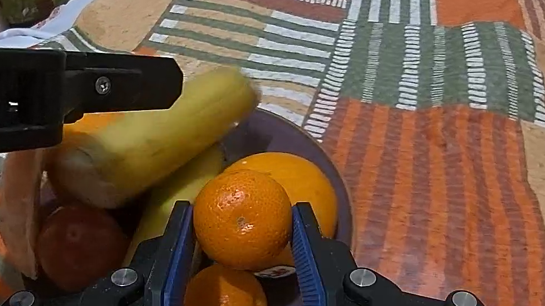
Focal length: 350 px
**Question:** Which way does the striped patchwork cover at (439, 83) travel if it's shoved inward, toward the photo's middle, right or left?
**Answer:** left

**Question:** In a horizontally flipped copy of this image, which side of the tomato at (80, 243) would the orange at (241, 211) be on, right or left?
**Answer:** left

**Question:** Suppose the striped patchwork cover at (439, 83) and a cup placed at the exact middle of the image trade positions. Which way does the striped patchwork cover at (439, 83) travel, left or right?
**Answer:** left

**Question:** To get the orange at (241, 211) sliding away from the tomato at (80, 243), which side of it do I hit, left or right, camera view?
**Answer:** left

